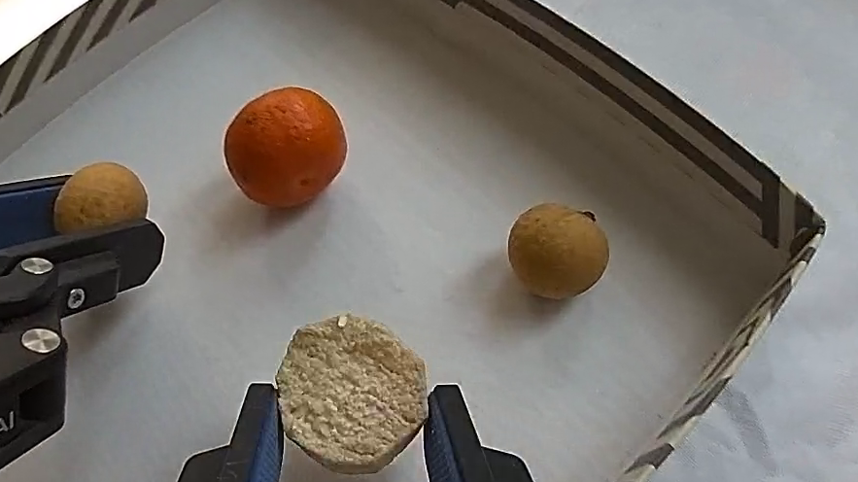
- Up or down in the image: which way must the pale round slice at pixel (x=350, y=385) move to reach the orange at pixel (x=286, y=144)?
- Up.
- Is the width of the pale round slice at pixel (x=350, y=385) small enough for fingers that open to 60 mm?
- Yes.
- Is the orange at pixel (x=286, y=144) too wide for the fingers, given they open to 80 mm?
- No.
